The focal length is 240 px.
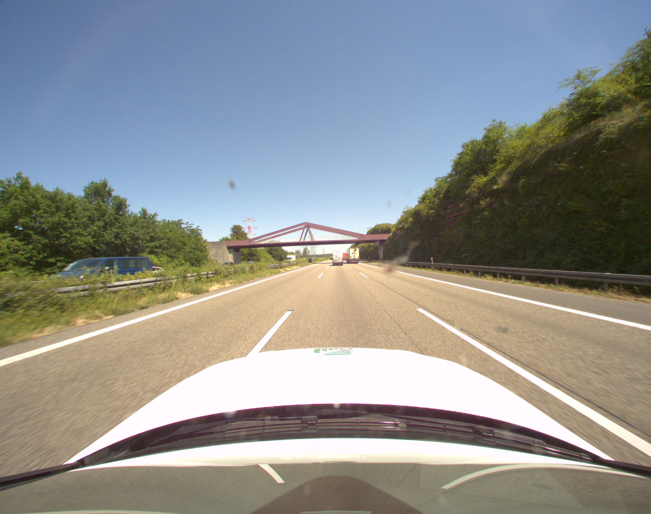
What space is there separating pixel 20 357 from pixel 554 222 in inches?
831

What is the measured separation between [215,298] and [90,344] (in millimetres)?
4991

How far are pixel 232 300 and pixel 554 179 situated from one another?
764 inches

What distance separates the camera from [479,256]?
68.9 ft

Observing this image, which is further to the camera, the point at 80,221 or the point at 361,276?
the point at 80,221

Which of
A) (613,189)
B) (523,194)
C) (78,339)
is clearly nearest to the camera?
(78,339)

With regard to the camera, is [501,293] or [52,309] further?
[501,293]

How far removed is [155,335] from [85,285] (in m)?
4.78

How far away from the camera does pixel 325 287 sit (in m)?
12.4

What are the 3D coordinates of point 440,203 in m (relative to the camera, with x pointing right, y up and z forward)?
(14.27, 6.59, 31.44)

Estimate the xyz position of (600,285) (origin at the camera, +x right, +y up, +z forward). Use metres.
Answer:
(12.00, -1.32, 10.79)

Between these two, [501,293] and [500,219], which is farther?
[500,219]

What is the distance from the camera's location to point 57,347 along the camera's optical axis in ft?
14.4

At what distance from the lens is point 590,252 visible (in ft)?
40.0

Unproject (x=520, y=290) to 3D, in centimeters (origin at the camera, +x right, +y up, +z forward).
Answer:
(797, -144, 1019)

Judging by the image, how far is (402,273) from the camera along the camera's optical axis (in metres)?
22.2

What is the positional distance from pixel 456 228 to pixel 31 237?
4740 centimetres

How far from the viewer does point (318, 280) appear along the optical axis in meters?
16.5

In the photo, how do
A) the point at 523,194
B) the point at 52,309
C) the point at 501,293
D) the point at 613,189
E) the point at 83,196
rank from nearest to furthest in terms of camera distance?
the point at 52,309, the point at 501,293, the point at 613,189, the point at 523,194, the point at 83,196

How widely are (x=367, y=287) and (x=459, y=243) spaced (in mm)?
18222

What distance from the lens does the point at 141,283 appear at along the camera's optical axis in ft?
31.6

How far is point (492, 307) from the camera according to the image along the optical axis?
7.03 m

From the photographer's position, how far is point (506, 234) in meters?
18.5
